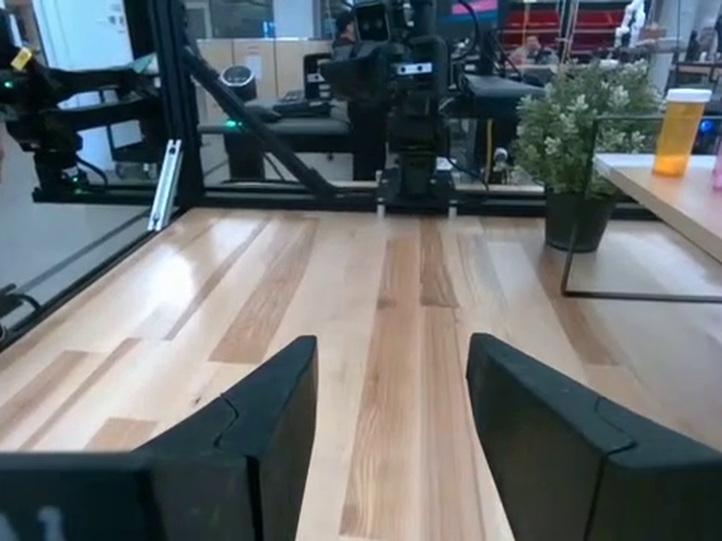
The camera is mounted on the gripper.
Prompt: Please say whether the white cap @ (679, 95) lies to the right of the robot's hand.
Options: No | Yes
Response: Yes

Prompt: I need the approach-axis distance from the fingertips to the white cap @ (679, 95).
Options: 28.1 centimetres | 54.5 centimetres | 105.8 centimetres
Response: 28.1 centimetres

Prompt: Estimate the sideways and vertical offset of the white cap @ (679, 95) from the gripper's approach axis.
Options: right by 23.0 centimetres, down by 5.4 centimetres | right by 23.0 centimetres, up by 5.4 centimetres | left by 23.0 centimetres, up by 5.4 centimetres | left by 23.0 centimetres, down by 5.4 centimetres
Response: right by 23.0 centimetres, up by 5.4 centimetres

